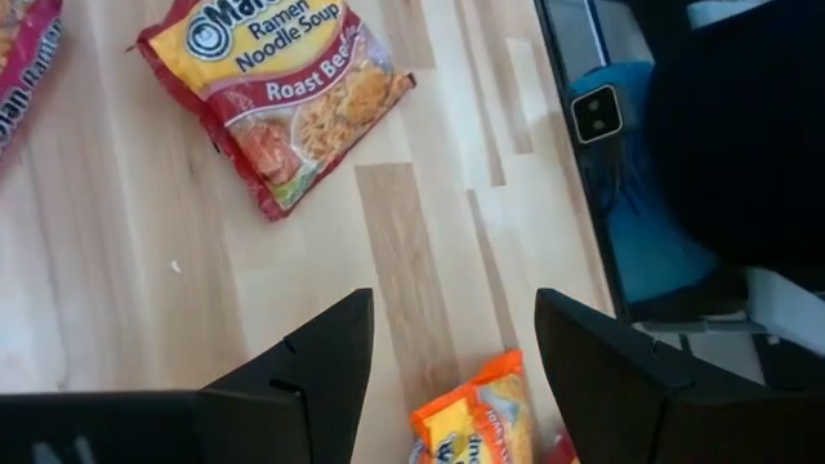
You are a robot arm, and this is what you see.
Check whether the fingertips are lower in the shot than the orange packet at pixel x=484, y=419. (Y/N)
N

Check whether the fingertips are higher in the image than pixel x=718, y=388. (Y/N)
Y

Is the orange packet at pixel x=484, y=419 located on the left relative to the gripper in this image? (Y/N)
N

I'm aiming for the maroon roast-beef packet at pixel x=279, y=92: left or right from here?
left

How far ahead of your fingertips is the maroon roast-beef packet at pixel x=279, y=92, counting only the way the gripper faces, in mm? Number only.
151

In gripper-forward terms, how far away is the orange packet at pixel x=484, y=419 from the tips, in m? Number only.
0.107

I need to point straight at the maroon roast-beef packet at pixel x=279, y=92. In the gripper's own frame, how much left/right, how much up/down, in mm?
88 left, then 52 up

